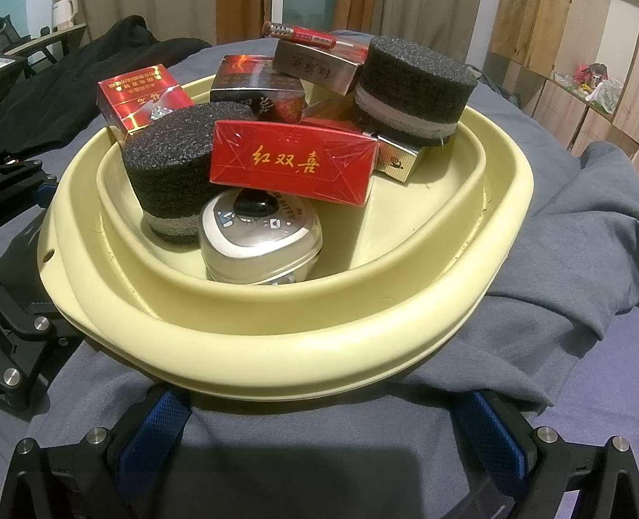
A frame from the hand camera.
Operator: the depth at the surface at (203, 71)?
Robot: ~349 mm
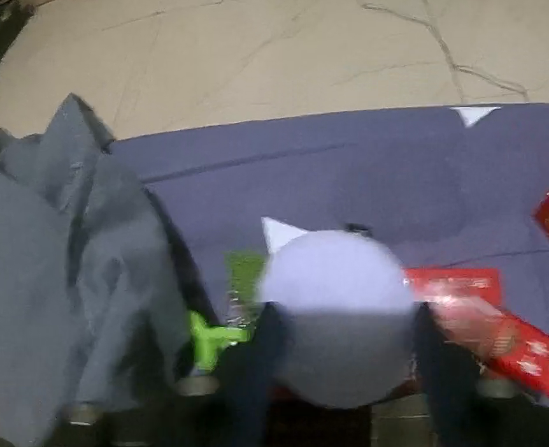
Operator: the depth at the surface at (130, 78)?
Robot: ~923 mm
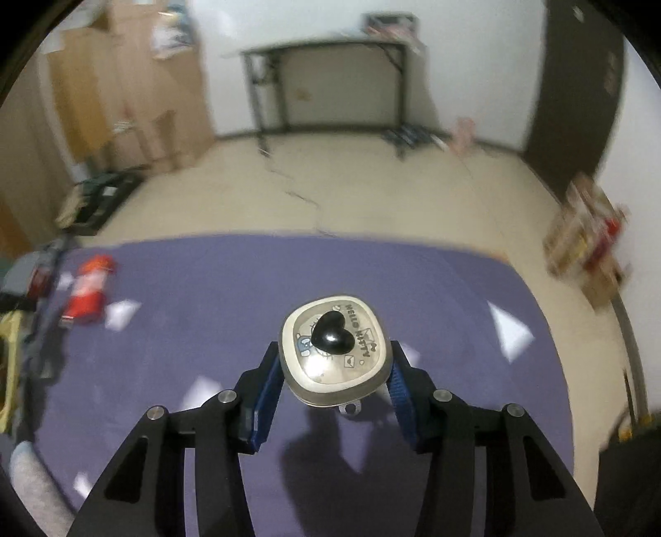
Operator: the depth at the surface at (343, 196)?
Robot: ~1099 mm
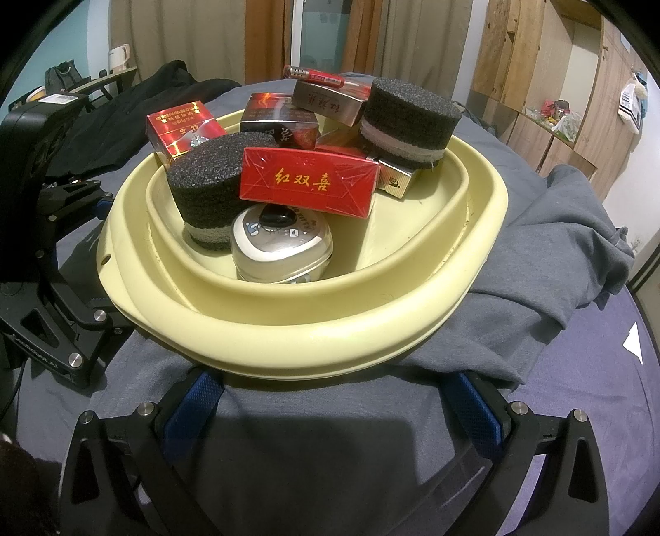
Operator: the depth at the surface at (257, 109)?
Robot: ~168 mm
